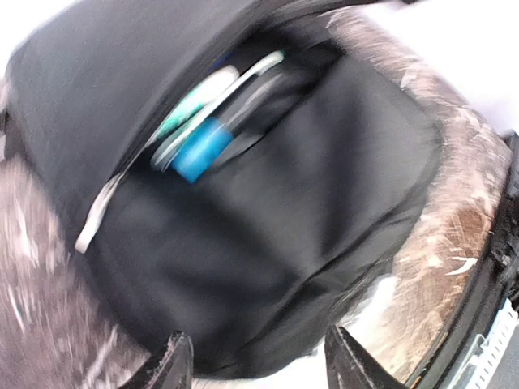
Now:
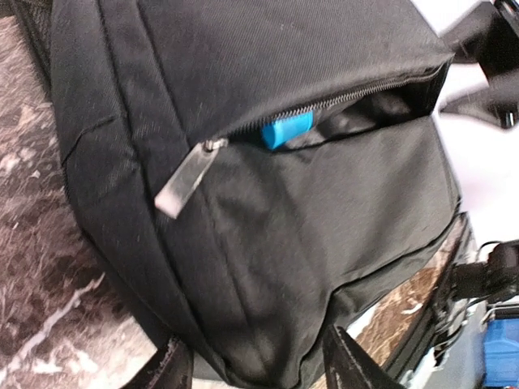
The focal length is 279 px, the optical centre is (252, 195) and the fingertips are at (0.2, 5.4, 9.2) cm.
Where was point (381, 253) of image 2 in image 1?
[345, 229]
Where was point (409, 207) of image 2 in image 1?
[363, 167]
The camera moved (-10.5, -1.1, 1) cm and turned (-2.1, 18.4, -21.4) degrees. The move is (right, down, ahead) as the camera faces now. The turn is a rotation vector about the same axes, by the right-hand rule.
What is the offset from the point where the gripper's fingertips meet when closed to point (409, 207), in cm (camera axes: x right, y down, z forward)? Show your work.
Same point in image 1: (363, 167)
Lens distortion: too large to triangulate
Depth by eye: about 18.6 cm
Right of the camera: about 11.8 cm
Down from the camera: about 0.9 cm
Offset = (right, down, depth) - fingertips = (11.8, 0.9, 18.6) - (0.2, 5.4, 9.2) = (11.6, -4.5, 9.4) cm
Between the fingers? no
